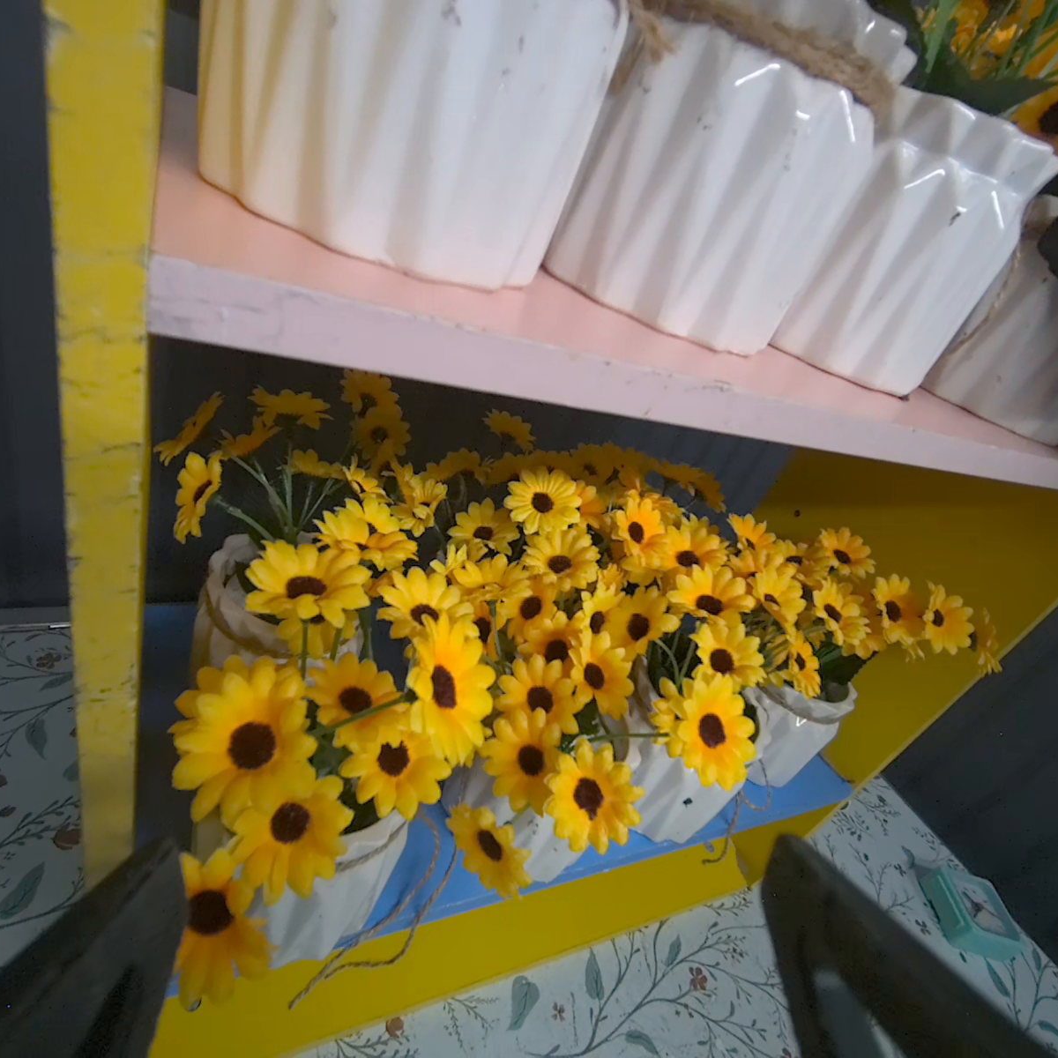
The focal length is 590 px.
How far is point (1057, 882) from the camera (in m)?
0.623
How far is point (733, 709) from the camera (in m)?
0.223
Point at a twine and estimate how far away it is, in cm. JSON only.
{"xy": [808, 49], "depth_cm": 14.2}
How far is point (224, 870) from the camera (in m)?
0.149
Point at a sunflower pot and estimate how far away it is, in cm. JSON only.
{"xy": [397, 122], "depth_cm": 11.1}
